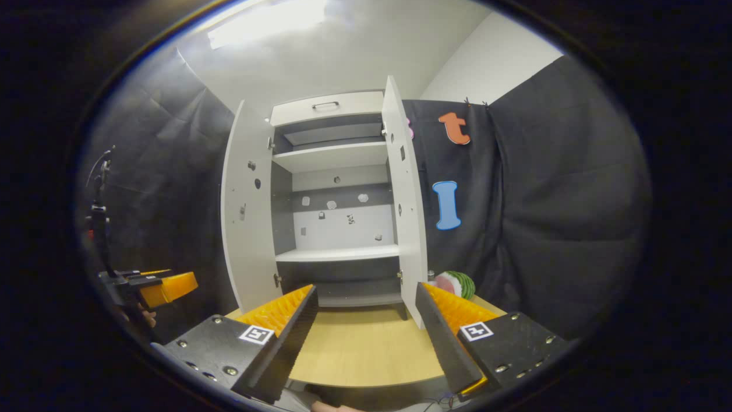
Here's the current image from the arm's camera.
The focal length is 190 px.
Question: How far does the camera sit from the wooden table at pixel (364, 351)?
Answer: Approximately 168 mm

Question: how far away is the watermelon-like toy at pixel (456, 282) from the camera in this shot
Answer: Approximately 274 mm

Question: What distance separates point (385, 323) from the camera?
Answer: Approximately 244 mm

